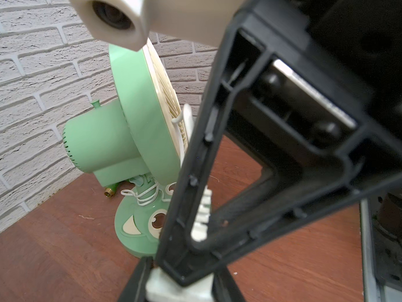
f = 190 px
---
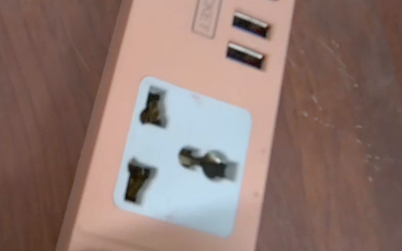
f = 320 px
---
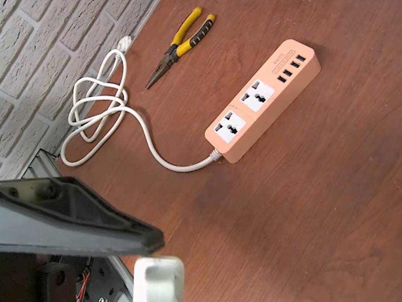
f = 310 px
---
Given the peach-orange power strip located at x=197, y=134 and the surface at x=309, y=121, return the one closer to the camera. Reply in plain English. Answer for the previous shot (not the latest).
Between the peach-orange power strip located at x=197, y=134 and the surface at x=309, y=121, the lens is nearest to the peach-orange power strip located at x=197, y=134.
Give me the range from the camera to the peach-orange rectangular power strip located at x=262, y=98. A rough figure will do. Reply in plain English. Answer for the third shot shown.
Relative to the camera, the peach-orange rectangular power strip located at x=262, y=98 sits at a depth of 414 mm.
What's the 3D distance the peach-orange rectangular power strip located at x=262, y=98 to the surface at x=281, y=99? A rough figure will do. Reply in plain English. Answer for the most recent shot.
A straight line from the peach-orange rectangular power strip located at x=262, y=98 to the surface at x=281, y=99 would be 24 mm long.
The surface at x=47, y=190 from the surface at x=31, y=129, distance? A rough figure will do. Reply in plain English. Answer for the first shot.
Going straight from the surface at x=47, y=190 to the surface at x=31, y=129 covers 171 mm.
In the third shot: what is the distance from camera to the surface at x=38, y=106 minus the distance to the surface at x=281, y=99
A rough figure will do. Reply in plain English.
Relative to the camera, the surface at x=38, y=106 is deeper than the surface at x=281, y=99 by 233 mm.
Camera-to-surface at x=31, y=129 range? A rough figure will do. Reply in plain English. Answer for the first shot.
Along the camera's viewing axis, the surface at x=31, y=129 is 473 mm out.
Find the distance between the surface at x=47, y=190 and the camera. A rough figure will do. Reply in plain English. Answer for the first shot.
Seen from the camera, the surface at x=47, y=190 lies at a depth of 527 mm.
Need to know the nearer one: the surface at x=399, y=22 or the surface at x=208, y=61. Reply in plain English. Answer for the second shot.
Between the surface at x=399, y=22 and the surface at x=208, y=61, the one more in the foreground is the surface at x=208, y=61.
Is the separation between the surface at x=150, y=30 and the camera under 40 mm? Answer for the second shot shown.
no
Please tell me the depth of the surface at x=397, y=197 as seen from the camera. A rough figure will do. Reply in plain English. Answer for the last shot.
The estimated depth of the surface at x=397, y=197 from the camera is 323 mm.
